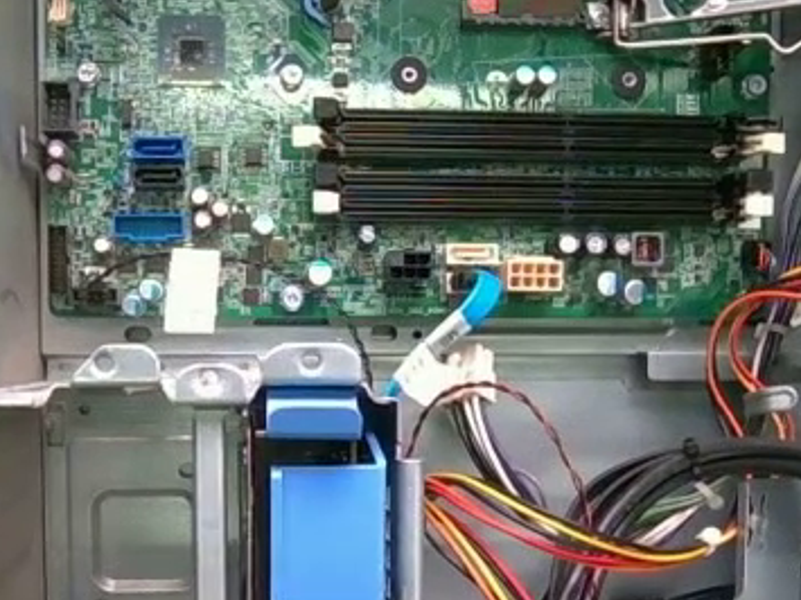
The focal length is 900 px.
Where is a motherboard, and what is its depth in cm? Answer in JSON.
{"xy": [337, 71], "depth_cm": 29.8}
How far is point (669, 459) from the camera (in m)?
0.27
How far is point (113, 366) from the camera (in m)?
0.16
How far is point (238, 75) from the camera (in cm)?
29.7
